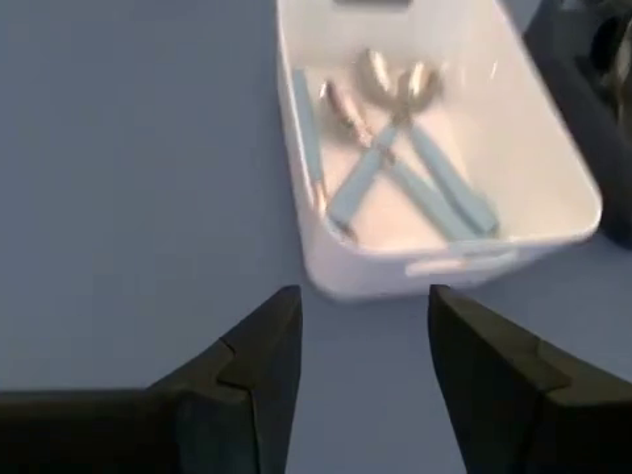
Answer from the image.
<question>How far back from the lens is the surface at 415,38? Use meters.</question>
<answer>The surface at 415,38 sits about 0.306 m away.</answer>
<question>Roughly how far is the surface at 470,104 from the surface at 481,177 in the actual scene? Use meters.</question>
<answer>About 0.052 m, straight-line.</answer>
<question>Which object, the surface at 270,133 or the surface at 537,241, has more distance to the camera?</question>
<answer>The surface at 270,133.</answer>
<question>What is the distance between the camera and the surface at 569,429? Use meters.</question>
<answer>About 0.054 m.</answer>
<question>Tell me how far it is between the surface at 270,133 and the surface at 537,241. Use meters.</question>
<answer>It's about 0.183 m.</answer>
